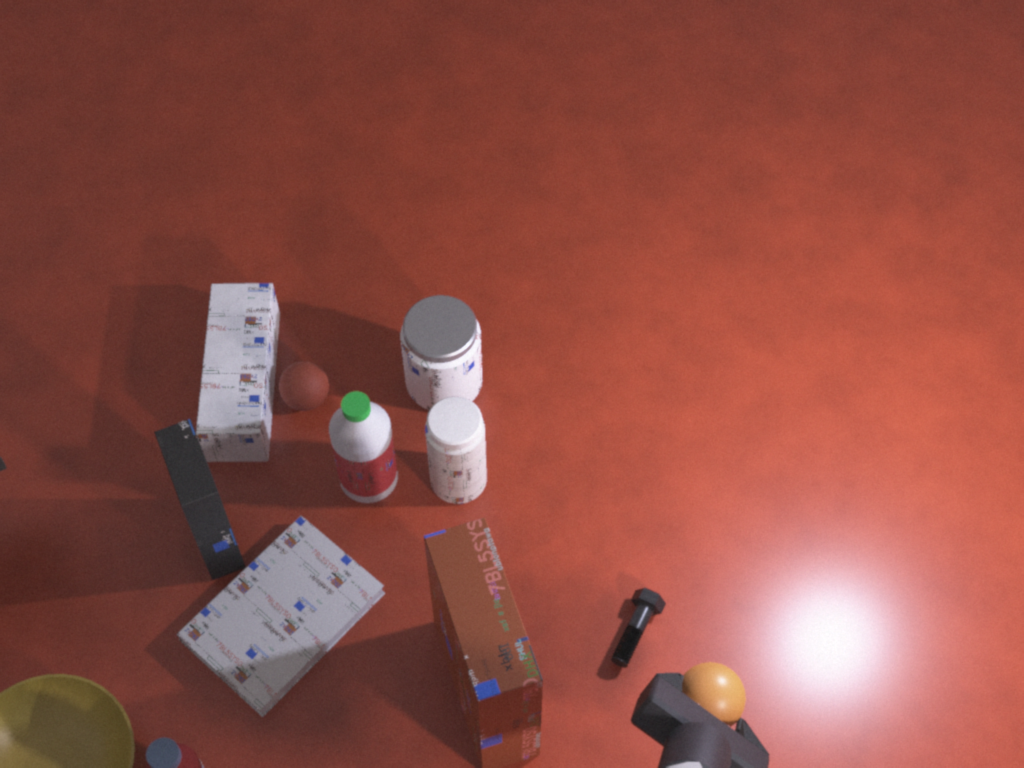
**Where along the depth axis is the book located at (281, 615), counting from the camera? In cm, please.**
About 168 cm.

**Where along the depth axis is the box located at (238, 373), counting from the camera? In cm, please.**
About 178 cm.

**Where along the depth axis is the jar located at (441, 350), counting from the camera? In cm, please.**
About 173 cm.

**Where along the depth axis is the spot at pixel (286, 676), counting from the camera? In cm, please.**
About 165 cm.

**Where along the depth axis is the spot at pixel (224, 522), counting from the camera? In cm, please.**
About 163 cm.

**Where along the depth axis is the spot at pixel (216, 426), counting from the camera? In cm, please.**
About 175 cm.

